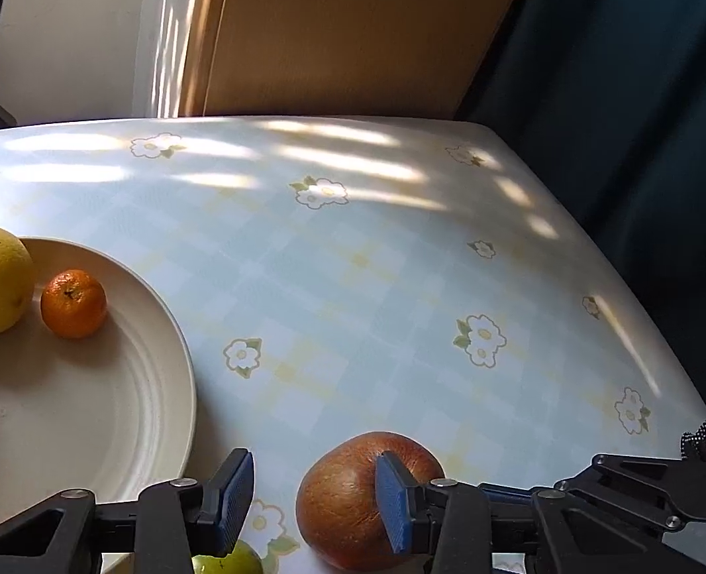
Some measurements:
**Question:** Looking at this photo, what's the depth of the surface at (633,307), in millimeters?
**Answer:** 445

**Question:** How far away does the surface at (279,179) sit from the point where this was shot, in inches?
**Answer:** 15.0

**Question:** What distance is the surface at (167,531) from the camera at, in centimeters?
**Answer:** 7.5

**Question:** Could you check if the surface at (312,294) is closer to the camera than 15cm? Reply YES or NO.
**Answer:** NO

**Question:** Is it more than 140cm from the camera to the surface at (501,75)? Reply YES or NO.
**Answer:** NO

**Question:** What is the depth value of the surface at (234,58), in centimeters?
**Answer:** 41.9

